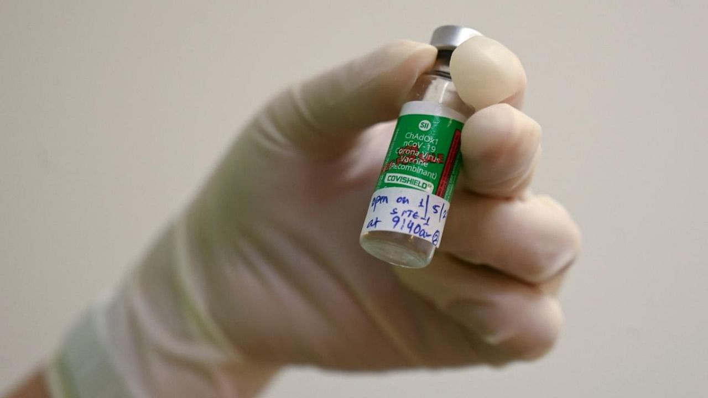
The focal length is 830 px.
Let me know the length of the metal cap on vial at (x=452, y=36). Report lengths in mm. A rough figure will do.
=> 13 mm end to end.
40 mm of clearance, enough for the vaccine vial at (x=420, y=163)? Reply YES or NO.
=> YES
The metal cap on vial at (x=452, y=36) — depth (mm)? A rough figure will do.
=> It's 218 mm away.
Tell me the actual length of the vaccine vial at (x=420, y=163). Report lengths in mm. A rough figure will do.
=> Roughly 60 mm at its longest.
